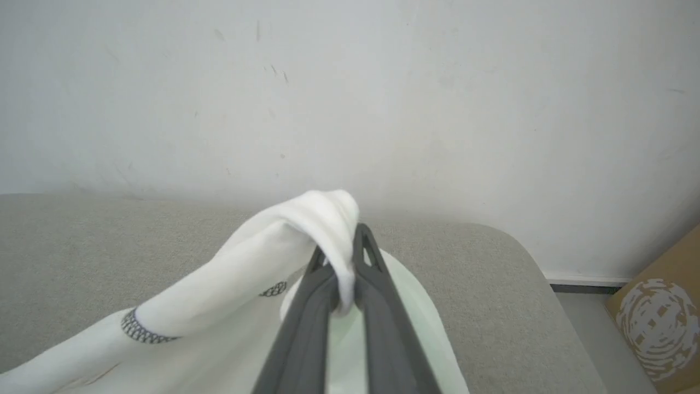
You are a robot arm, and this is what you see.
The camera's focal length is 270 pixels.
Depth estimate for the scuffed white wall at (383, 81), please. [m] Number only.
0.434

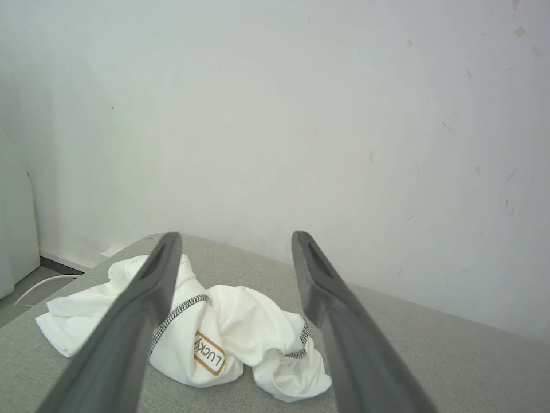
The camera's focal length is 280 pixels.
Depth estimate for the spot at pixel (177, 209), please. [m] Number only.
0.749

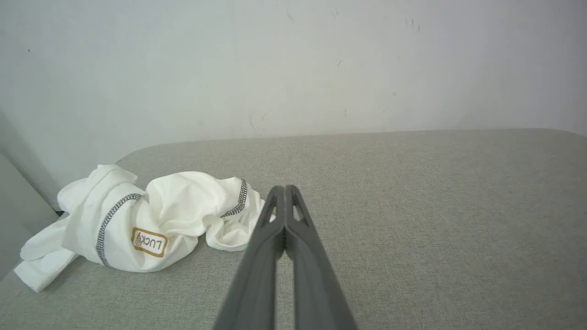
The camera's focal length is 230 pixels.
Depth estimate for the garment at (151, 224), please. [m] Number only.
0.224

